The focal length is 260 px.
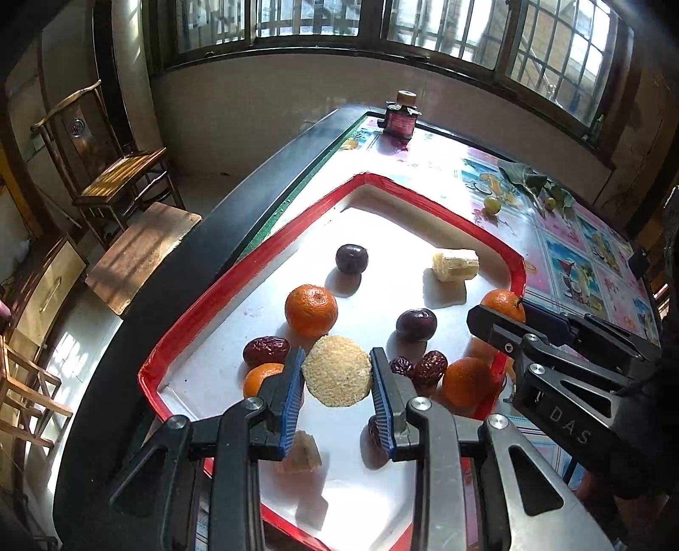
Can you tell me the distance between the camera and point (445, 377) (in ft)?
0.503

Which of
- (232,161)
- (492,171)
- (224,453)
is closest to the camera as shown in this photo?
(224,453)

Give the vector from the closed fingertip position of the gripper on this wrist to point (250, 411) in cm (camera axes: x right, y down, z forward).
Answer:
(-2.6, 0.4, -5.9)

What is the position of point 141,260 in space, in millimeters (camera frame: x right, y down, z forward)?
(-508, -69, 540)

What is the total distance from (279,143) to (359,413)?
55.35 inches

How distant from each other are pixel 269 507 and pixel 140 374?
116 mm

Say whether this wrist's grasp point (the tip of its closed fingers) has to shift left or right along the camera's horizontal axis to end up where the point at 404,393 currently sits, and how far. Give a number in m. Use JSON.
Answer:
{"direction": "right", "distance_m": 0.024}

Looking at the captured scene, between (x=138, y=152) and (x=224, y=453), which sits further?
(x=138, y=152)

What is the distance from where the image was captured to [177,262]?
0.211 m

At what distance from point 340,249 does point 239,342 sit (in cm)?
10.4

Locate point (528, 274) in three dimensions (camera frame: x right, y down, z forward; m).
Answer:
(0.220, -0.013, 0.240)

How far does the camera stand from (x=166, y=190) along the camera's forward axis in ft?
4.338

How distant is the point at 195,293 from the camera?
0.195 meters

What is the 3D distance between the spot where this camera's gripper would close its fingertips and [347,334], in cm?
5.6

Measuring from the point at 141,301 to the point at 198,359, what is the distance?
86 mm

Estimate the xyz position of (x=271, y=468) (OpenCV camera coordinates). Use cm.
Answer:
(-4.0, 11.3, 13.0)

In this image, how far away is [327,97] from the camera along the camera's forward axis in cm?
96.6

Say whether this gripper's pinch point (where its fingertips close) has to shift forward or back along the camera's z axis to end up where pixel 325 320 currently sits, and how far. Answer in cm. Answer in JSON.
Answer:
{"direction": "forward", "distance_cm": 3.6}

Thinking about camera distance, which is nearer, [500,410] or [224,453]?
[224,453]

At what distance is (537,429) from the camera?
145 mm

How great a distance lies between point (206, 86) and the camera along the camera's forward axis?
38.15 inches

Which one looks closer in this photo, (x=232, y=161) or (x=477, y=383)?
(x=477, y=383)

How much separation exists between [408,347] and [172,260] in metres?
0.222

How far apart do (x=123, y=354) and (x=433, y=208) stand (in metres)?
0.320

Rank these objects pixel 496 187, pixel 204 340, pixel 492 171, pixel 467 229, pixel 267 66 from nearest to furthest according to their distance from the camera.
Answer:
1. pixel 204 340
2. pixel 467 229
3. pixel 496 187
4. pixel 492 171
5. pixel 267 66

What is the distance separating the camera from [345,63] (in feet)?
2.672

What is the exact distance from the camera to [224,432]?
60mm
